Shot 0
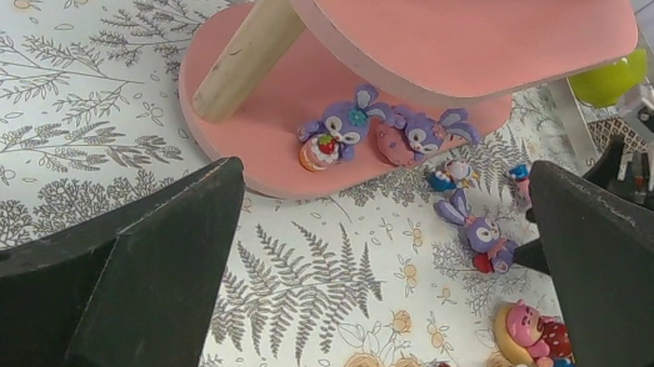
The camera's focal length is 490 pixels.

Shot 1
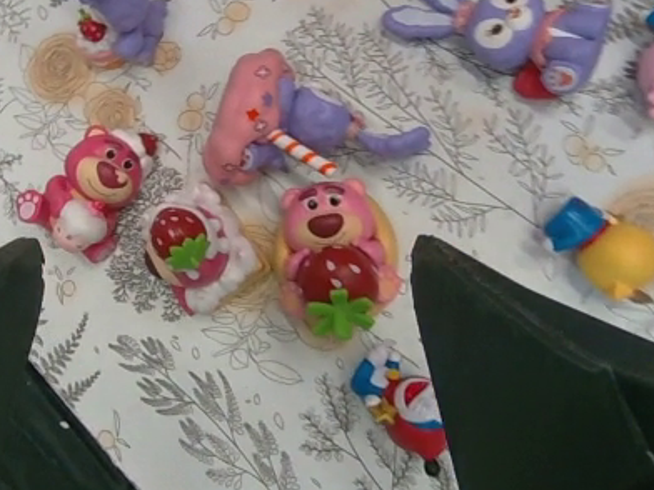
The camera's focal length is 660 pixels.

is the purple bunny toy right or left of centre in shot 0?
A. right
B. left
A.

